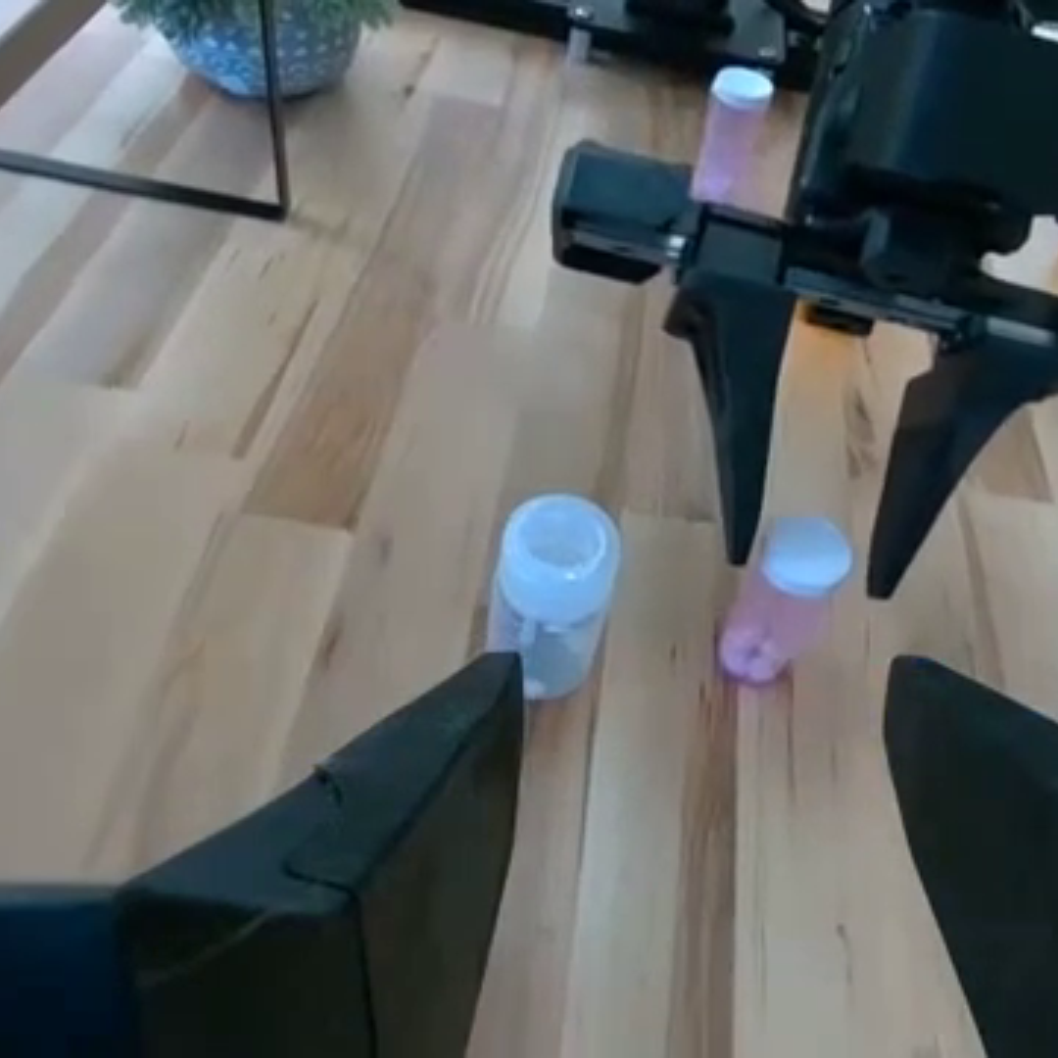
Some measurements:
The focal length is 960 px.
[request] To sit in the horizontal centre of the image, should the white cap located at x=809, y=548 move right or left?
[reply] Left.
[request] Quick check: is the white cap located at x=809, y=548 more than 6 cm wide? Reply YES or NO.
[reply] NO.
